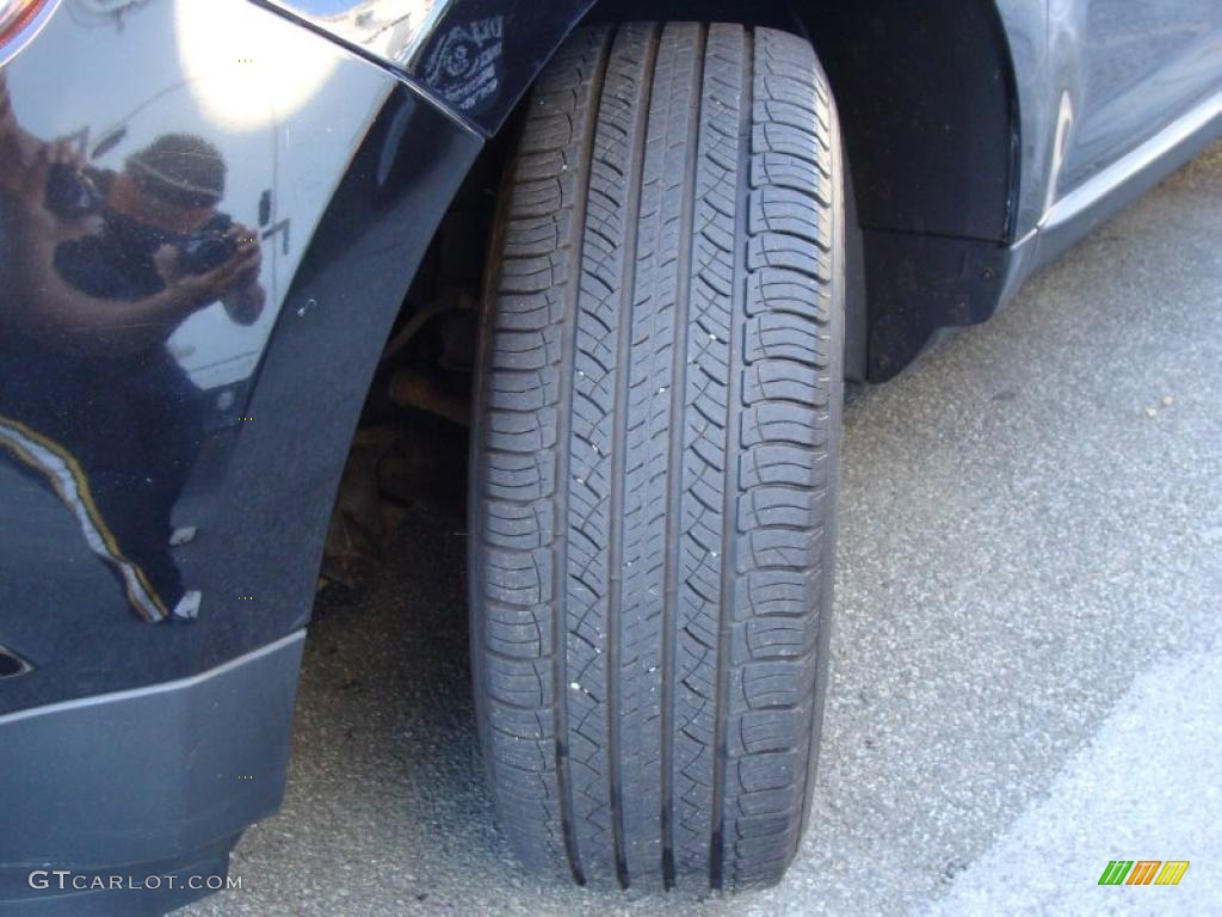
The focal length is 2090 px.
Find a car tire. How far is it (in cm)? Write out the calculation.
Pixel: (660, 456)
Edge pixels: (642, 884), (684, 22)
Apparent span = sqrt((684 - 642)**2 + (884 - 22)**2) = 863 px
True span ~ 58.0 cm
Depth = focal length * true span / apparent span = 2090 * 58.0 / 863 = 140.5 cm
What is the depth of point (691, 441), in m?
1.38
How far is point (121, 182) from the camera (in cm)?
115.2
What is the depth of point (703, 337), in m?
1.38
